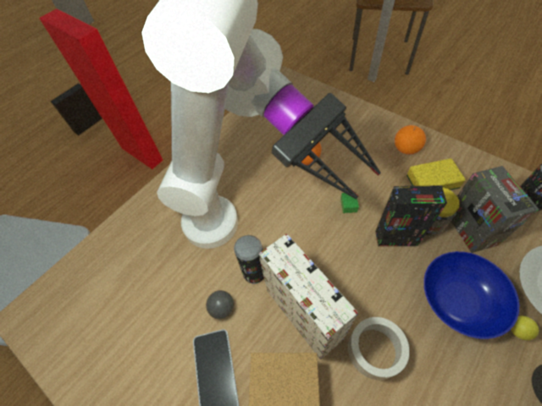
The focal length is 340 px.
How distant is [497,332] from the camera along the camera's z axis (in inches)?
24.32

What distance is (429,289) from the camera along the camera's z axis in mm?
688

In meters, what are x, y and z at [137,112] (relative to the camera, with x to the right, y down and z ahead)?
(-0.677, -0.458, 1.732)

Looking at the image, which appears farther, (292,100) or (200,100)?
(292,100)

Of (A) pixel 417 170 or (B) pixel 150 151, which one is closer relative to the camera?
(A) pixel 417 170

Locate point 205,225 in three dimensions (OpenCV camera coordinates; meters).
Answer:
(-0.144, 0.049, 0.751)

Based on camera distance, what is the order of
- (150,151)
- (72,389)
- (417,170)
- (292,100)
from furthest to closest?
(150,151)
(417,170)
(72,389)
(292,100)

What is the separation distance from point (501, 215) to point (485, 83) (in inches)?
81.51

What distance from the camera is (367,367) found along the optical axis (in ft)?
1.947

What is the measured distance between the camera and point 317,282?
53.1cm

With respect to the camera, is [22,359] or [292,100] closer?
[292,100]

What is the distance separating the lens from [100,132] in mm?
2226

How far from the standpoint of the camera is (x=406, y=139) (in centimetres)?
85.6

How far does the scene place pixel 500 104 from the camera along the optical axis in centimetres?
214.1

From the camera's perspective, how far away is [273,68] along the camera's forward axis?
0.565 metres

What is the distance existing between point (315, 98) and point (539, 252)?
687 mm

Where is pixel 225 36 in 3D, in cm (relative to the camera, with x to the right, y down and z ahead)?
(-4.5, -16.4, 33.7)

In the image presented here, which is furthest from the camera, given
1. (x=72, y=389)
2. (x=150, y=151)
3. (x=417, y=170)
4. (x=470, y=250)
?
(x=150, y=151)

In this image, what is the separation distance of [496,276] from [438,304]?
129 millimetres

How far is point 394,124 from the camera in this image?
3.169ft

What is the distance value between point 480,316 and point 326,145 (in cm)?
53.3

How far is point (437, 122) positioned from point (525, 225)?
1.495m

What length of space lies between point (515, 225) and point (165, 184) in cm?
67.1
